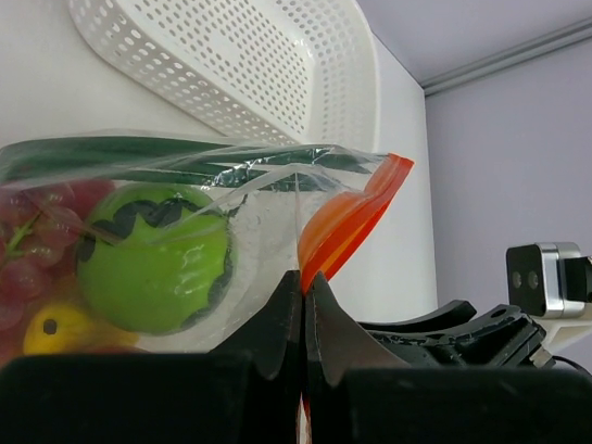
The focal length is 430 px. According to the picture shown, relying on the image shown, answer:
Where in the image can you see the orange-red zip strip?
(345, 218)

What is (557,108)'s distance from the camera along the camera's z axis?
2.502ft

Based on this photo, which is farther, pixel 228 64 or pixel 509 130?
pixel 509 130

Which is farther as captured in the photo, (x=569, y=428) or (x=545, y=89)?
(x=545, y=89)

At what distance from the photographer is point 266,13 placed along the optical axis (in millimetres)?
510

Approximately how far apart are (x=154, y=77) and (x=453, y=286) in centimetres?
67.1

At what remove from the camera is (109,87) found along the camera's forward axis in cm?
33.7

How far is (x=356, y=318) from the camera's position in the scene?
1.824 ft

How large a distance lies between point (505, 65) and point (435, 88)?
0.145 metres

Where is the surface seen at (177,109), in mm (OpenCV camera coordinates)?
(-107, -102, 385)

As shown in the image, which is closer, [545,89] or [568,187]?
[568,187]

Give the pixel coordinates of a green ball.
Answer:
(154, 255)

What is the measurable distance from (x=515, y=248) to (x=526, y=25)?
702 millimetres

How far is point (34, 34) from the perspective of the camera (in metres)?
0.300

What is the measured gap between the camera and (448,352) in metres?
0.191

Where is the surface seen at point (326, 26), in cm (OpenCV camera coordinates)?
(3.9, -24.8, 53.9)

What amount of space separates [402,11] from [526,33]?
0.811 feet

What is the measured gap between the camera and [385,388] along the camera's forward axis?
0.106ft

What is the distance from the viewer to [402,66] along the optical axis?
844 mm
